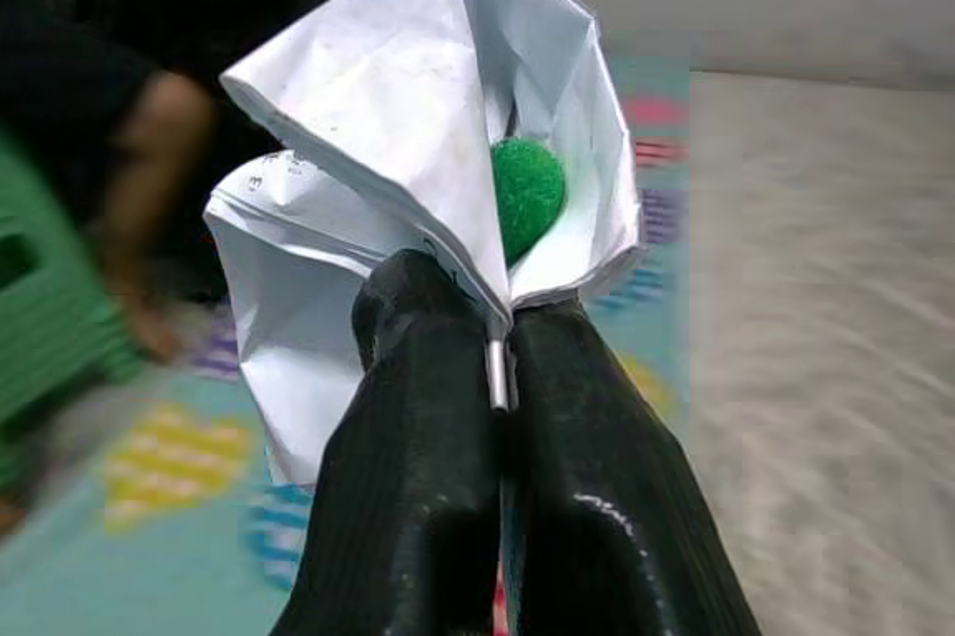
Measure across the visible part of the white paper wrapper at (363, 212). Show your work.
True span ≈ 7.1 cm
Opposite edges: (233, 298), (602, 55)
Span in the image = √((602 - 233)² + (298 - 55)²) = 442 px
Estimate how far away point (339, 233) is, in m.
0.105
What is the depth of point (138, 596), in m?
0.435
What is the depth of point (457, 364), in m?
0.067
